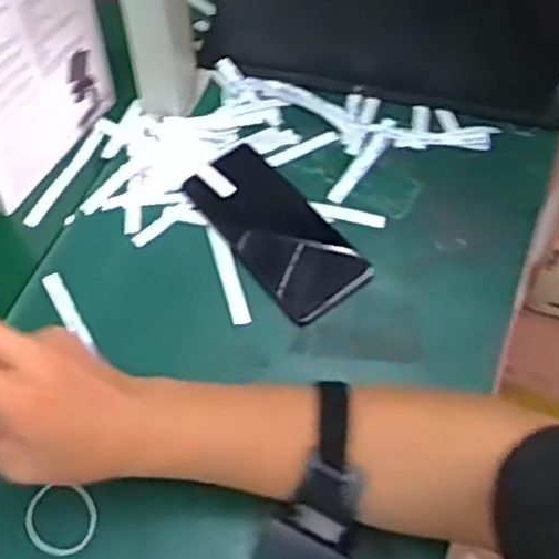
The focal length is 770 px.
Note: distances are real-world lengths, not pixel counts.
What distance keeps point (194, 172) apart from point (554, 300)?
38.88 inches

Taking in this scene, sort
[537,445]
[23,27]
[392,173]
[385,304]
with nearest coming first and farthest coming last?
[537,445] < [23,27] < [385,304] < [392,173]

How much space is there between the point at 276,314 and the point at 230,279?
0.047 metres

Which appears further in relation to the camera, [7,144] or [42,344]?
[7,144]

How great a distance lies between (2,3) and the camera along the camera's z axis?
1.672 feet

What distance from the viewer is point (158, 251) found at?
62.3 centimetres

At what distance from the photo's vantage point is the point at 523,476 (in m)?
0.439

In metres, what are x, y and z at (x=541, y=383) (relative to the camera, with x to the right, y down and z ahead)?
(0.438, 0.170, 1.405)

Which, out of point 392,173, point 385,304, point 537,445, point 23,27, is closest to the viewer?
point 537,445

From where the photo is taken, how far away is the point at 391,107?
0.694m

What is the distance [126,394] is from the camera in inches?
18.09

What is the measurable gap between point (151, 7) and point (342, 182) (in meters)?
0.216

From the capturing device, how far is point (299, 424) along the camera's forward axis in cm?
47.2

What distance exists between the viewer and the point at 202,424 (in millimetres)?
467

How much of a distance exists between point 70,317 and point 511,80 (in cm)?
41.0

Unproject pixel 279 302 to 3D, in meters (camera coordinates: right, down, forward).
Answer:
(-0.001, 0.017, 0.597)

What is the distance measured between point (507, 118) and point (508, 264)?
142mm

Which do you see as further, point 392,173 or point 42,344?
point 392,173

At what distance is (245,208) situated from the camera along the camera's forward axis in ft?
2.088

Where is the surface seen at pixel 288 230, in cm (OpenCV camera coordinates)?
(0.7, -4.0, 62.6)

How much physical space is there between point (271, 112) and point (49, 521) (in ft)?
1.259

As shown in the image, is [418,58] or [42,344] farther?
[418,58]

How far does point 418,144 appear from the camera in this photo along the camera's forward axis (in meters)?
0.678
